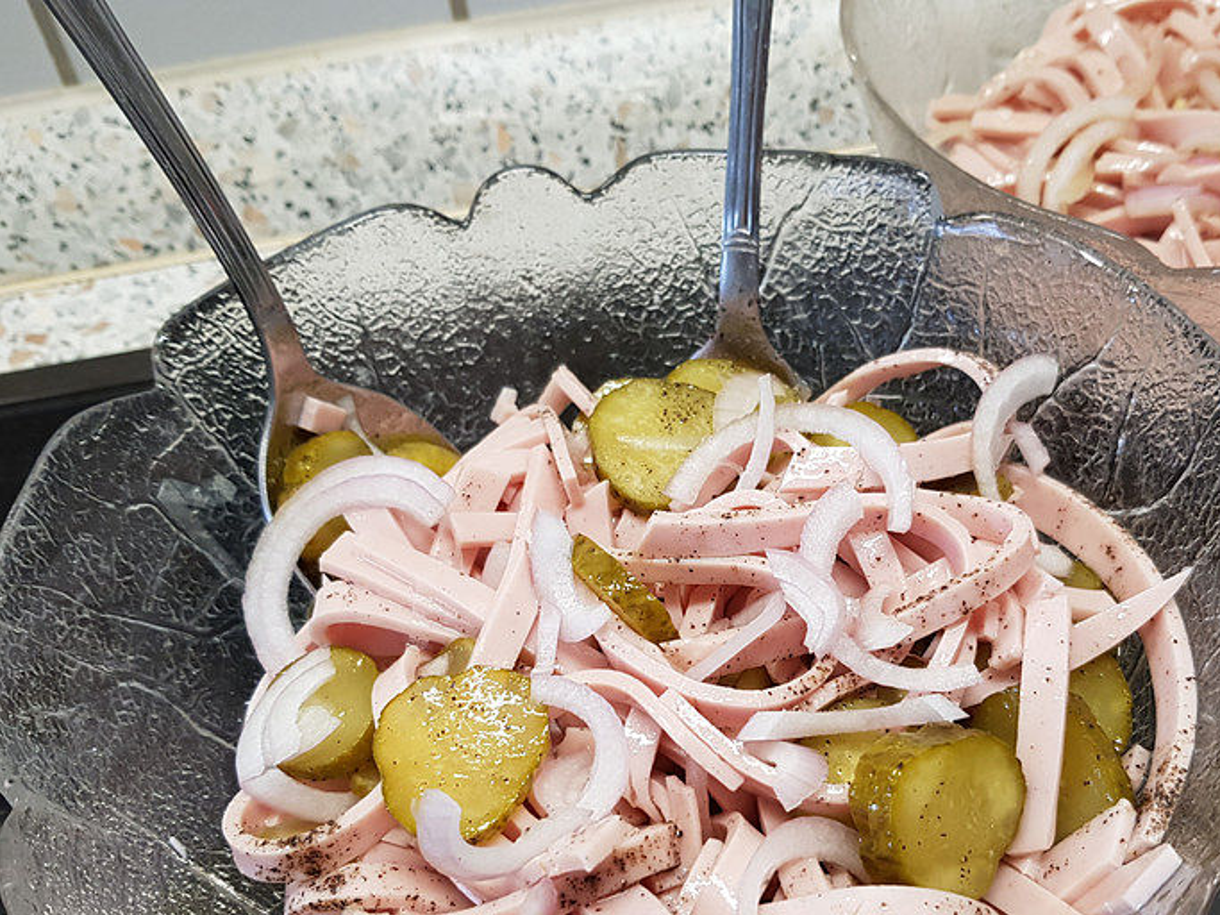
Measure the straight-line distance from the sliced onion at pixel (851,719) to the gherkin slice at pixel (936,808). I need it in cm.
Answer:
Best guess: 2.7 cm.
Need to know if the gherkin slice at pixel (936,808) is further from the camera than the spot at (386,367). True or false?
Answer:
False
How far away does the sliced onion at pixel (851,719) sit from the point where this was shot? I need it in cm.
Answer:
Roughly 31.7 cm.
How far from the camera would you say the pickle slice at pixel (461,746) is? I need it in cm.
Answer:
The depth is 31.0 cm.
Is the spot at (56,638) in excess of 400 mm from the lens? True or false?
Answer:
False
